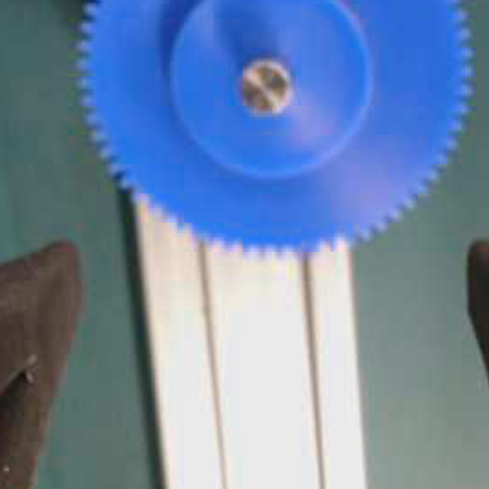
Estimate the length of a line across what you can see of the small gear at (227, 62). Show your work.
Physical size ≈ 10.0 cm
Edges: (83, 62), (468, 62)
Apparent size = 468 − 83 = 385 px
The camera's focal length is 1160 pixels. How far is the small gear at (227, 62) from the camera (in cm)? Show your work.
Depth = focal length × physical size / apparent size = 1160 × 10.0 / 385 = 30.1 cm
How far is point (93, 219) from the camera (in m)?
0.369
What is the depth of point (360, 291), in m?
0.373
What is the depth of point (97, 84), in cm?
30.5
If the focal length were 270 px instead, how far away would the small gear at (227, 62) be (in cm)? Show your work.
Depth = focal length × physical size / apparent size = 270 × 10.0 / 385 = 7.0 cm
